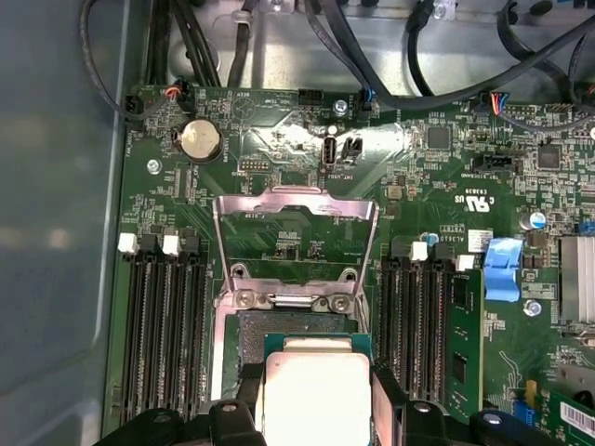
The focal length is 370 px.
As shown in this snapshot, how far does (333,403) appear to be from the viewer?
14.1cm

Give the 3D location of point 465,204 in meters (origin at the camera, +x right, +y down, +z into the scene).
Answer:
(0.087, -0.011, 0.188)

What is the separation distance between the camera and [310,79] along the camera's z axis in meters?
0.208

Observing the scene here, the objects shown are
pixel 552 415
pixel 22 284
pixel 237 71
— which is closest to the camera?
pixel 22 284

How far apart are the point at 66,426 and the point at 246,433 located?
0.373 feet

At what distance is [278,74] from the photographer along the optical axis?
20.9cm

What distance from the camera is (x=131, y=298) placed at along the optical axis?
0.591 ft

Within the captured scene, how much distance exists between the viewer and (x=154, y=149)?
0.190m

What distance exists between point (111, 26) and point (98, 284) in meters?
0.123

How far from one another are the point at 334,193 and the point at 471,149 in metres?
0.076

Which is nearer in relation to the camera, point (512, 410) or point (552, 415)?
point (552, 415)

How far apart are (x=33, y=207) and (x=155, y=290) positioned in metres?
0.068

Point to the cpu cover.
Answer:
[296, 203]

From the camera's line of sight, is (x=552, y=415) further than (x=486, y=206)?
No

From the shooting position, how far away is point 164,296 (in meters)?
0.181

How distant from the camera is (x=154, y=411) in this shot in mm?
103

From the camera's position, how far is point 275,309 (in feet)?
0.590

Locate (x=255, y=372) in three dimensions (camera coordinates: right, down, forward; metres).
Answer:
(-0.015, 0.055, 0.140)
